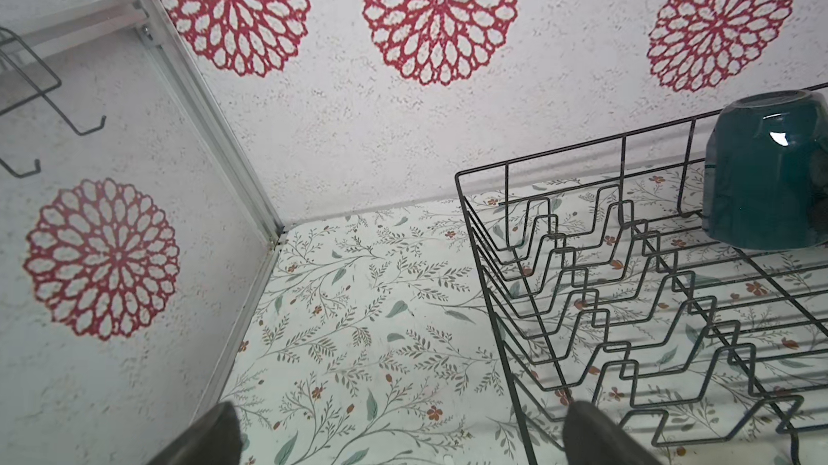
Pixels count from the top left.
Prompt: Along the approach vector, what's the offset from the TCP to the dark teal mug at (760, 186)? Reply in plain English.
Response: Something like 20.9 cm.

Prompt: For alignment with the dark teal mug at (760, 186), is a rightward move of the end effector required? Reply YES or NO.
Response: YES

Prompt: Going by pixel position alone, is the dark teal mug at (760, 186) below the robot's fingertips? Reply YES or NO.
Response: NO.

